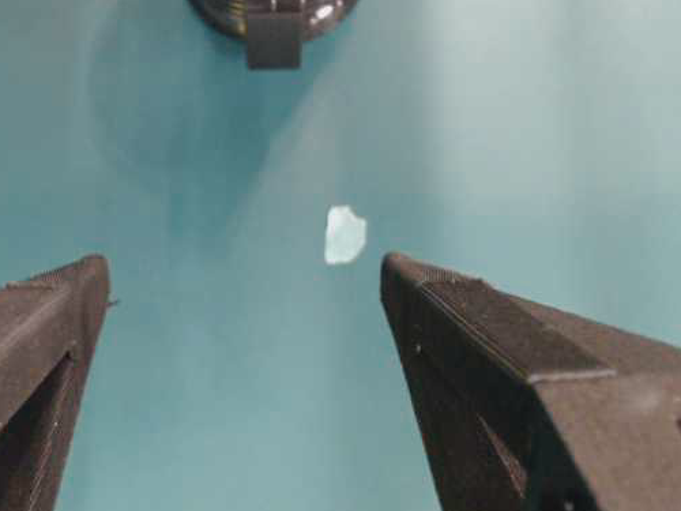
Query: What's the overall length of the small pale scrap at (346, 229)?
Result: 0.018 meters
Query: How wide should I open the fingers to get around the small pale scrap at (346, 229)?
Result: 0.012 meters
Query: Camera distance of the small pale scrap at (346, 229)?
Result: 0.269 meters
